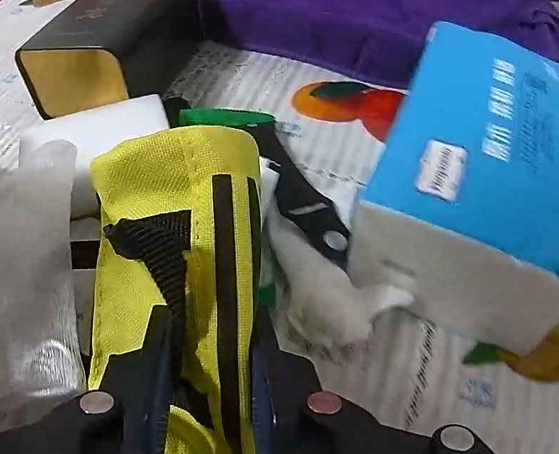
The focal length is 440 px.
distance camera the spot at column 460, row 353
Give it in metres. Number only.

0.166

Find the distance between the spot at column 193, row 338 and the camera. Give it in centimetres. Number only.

10.8

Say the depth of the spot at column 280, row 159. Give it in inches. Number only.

8.9

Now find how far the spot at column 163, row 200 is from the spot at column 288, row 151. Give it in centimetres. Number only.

12.3

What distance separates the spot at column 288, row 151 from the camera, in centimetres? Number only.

24.0

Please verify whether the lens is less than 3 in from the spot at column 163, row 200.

no

